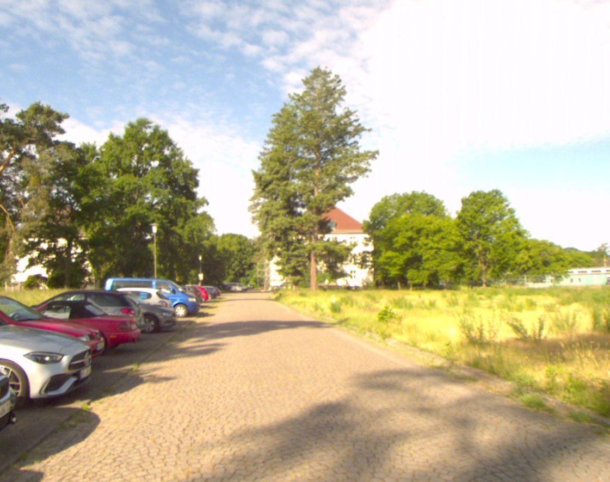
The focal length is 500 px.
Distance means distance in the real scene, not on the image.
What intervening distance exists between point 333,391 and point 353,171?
5603cm

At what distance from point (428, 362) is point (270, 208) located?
55.6 m

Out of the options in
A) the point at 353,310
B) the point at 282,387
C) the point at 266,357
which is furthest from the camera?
the point at 353,310

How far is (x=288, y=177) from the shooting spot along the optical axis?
66.6 m

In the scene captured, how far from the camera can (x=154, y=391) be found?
7.54 meters

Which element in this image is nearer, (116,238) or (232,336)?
(232,336)

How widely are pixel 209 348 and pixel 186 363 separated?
7.26ft

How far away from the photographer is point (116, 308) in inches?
414

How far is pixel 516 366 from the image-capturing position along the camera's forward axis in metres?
8.07

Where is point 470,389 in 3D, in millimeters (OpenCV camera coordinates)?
(2596, 2391, 8054)

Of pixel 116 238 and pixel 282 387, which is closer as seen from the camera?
pixel 282 387

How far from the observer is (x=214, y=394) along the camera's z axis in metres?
7.13

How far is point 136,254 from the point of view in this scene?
6821 centimetres

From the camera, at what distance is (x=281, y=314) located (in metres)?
25.7

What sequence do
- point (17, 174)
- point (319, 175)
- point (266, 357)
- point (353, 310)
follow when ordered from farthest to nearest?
1. point (319, 175)
2. point (17, 174)
3. point (353, 310)
4. point (266, 357)

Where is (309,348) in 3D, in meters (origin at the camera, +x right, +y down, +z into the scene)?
(0.06, 2.66, 12.04)

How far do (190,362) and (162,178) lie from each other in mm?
63840

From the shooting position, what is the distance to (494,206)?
5596 centimetres

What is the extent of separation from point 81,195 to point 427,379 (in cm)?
5845

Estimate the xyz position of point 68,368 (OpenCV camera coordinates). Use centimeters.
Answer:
(-317, 169, 617)

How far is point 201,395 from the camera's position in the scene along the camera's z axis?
7.16 meters

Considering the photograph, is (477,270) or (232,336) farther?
(477,270)

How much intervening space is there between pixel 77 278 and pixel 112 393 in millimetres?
66644
